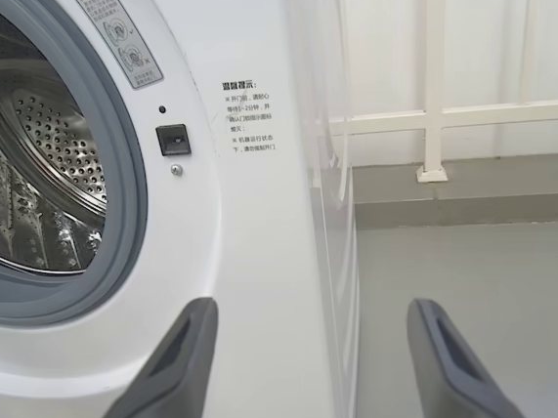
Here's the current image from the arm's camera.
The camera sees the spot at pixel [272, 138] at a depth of 31.7 cm.
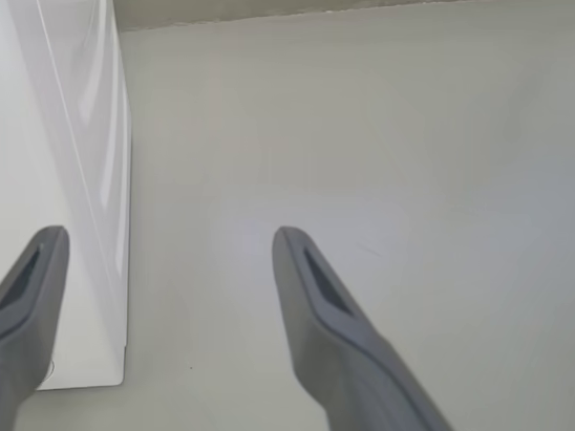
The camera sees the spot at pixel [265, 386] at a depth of 49.7 cm.
